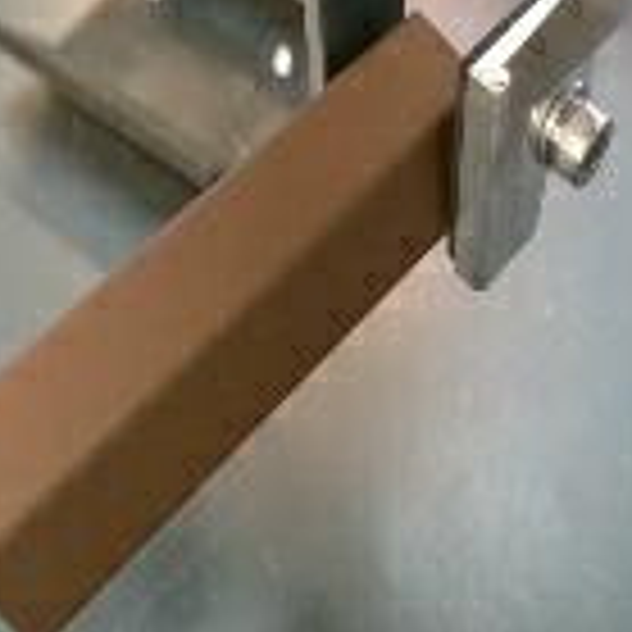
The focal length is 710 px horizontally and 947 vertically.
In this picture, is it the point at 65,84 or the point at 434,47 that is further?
the point at 65,84

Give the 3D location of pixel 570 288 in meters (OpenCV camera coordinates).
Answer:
(0.101, -0.008, 0.273)

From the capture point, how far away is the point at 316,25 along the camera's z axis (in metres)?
0.136

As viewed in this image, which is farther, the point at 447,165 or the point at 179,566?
the point at 179,566

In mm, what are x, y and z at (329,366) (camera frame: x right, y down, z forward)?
(6, 14, 265)

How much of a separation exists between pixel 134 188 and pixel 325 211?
0.677ft

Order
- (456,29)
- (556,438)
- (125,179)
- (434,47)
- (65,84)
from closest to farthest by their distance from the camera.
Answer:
(434,47)
(556,438)
(65,84)
(125,179)
(456,29)

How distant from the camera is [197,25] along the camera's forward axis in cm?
33.8

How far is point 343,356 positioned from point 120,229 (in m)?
0.102

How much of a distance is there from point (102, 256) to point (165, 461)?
189mm

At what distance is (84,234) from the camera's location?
29.8cm

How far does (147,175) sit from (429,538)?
0.167 metres

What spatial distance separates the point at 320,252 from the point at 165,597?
0.145 m

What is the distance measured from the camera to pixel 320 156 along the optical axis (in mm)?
122

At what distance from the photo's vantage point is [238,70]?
1.061 feet

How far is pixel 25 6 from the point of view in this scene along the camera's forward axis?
1.182 ft

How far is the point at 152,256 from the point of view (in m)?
0.117

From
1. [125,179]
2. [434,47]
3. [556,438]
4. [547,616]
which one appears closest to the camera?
[434,47]

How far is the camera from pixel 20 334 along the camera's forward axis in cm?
27.9

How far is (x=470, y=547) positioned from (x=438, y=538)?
1.1cm

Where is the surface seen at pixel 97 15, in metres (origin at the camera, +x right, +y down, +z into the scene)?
(-0.102, -0.106, 0.344)

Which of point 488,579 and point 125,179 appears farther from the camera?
point 125,179

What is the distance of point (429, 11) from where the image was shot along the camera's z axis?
34.7cm
